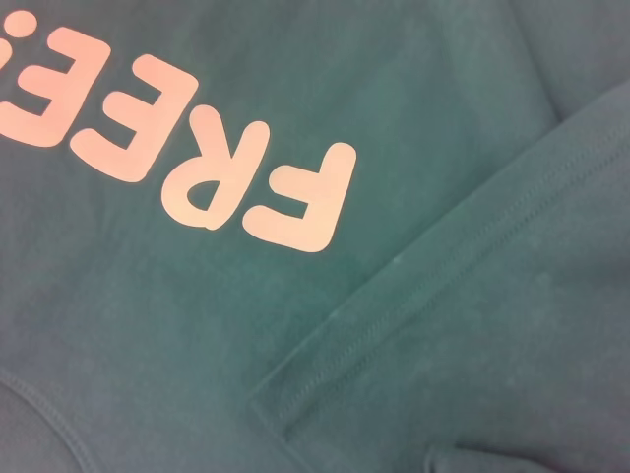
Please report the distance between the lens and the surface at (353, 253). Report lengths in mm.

224

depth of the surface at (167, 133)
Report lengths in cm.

24.7

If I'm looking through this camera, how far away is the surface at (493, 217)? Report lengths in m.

0.222

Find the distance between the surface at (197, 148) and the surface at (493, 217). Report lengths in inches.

4.7

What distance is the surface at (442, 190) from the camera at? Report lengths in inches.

9.1

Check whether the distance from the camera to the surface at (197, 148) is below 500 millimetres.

Yep

